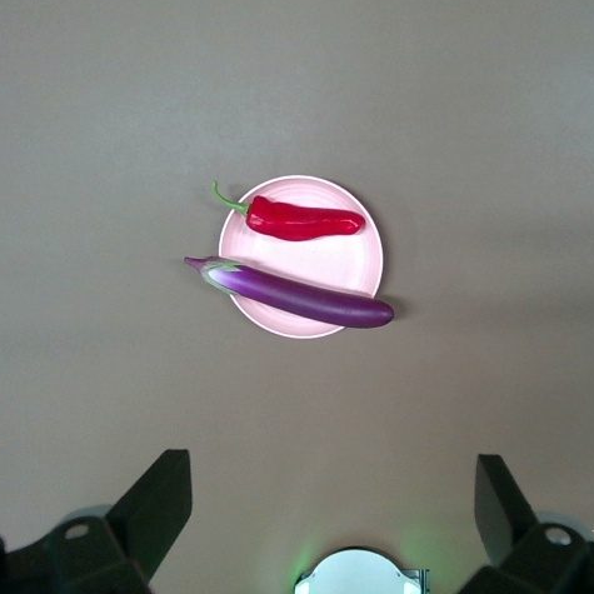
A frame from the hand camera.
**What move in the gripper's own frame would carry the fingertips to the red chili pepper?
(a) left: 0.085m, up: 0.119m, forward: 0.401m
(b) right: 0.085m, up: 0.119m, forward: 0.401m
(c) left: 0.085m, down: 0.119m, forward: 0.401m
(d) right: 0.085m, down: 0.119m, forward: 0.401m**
(a) left: 0.085m, up: 0.119m, forward: 0.401m

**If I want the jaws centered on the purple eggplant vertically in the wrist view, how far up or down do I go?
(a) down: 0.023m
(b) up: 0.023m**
(b) up: 0.023m

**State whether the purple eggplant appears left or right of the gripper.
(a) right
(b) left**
(b) left

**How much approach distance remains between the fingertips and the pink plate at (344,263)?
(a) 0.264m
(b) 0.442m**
(b) 0.442m

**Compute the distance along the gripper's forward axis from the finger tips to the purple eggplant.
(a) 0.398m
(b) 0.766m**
(a) 0.398m

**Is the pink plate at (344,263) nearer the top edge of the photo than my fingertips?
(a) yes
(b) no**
(a) yes

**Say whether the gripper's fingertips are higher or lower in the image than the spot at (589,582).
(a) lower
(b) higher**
(b) higher

